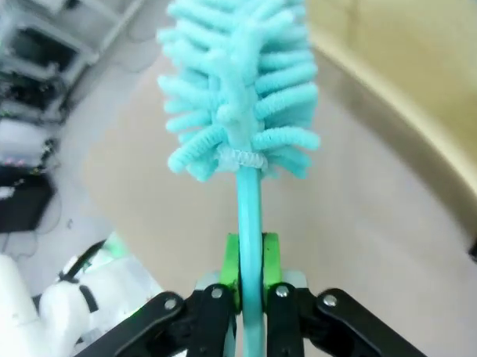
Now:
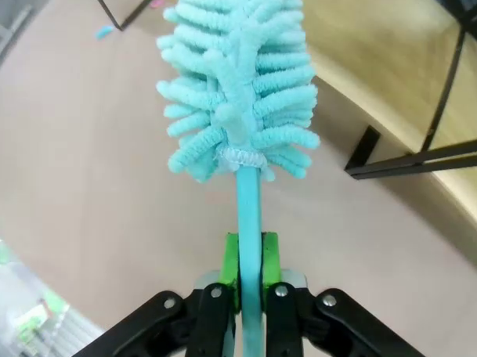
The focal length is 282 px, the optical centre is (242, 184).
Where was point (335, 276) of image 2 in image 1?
[433, 340]
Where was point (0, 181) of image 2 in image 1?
[136, 196]
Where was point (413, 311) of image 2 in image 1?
out of view
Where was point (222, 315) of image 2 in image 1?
on the gripper
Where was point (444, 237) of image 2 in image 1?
out of view
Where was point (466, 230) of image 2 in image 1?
out of view
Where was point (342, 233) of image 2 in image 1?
[450, 306]
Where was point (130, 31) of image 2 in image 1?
hidden
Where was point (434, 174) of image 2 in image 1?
out of view
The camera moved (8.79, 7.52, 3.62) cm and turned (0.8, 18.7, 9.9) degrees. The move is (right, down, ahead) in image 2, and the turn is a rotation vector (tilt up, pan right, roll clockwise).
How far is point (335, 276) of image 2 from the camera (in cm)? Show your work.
Same point in image 1: (433, 340)
Lens distortion: too large to triangulate
Depth by eye: about 36.7 cm
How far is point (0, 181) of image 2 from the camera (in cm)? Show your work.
Same point in image 1: (136, 196)
Lens distortion: too large to triangulate
Depth by eye: about 34.8 cm
